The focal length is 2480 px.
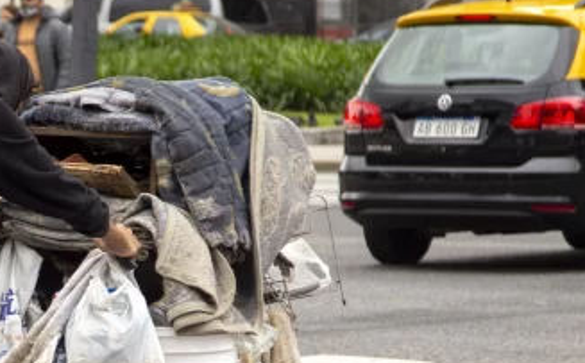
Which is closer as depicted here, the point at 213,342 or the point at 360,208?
the point at 213,342

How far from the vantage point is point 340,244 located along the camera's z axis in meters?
17.9

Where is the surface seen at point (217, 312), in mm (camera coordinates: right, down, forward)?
(-193, 335, 6345)

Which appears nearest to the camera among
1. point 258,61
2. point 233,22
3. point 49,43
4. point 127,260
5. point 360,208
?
point 127,260

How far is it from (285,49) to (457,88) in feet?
53.6

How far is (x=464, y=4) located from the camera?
1567cm

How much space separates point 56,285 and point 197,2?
39.3 metres

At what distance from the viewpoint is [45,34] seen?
2131 centimetres

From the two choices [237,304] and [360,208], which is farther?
[360,208]

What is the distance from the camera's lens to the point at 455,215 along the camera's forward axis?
15105mm

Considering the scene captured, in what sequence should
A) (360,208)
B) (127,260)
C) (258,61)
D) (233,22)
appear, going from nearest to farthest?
(127,260) → (360,208) → (258,61) → (233,22)

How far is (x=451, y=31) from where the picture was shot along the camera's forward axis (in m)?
15.4

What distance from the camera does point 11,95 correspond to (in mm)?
6153

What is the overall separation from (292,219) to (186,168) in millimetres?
380

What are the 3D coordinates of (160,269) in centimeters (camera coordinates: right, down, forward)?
(-34, 22, 629)

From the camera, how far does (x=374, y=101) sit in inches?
607

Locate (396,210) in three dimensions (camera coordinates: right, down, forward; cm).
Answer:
(64, 18, 1528)

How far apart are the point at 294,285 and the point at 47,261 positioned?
76cm

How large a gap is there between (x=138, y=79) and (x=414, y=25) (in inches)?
359

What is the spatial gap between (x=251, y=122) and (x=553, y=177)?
8.37m

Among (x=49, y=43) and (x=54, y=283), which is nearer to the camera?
(x=54, y=283)

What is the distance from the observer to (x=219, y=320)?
6380mm

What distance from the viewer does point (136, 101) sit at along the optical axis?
21.5 ft
